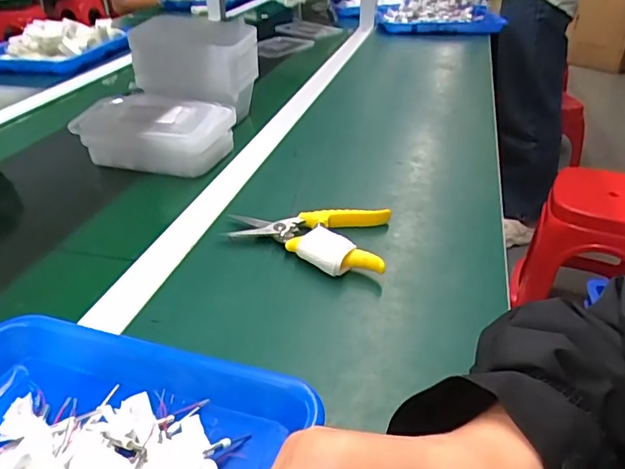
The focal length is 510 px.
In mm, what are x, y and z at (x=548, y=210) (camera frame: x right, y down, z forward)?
(593, -60, 1294)

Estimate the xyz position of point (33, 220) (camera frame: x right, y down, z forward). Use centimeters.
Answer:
(-61.5, -3.1, 113.5)

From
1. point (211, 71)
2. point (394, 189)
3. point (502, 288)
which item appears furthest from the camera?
point (211, 71)

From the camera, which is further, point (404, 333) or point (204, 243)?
point (204, 243)

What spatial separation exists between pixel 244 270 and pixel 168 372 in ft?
0.452

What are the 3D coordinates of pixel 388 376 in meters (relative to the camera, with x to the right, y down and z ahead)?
(0.054, 0.102, 0.370)

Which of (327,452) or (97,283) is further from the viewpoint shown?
(97,283)

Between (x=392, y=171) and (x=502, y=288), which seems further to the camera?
(x=392, y=171)

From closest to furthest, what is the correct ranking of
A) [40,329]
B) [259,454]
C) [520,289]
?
[259,454]
[40,329]
[520,289]

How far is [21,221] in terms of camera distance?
1.140 metres

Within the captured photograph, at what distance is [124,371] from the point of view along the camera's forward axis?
0.361 m

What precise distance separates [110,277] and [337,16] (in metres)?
1.412

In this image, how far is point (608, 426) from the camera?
26.0 centimetres

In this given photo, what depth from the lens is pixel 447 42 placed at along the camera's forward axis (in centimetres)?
125.3

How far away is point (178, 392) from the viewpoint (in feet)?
1.147

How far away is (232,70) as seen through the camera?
730 mm

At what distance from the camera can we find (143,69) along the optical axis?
0.761 meters

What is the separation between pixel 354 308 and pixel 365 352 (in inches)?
1.98

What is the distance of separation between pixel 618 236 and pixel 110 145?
105.4 cm

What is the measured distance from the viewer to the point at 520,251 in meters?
1.804

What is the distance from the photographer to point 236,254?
49.2cm

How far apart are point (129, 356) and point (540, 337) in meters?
0.268

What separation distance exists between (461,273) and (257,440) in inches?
10.09
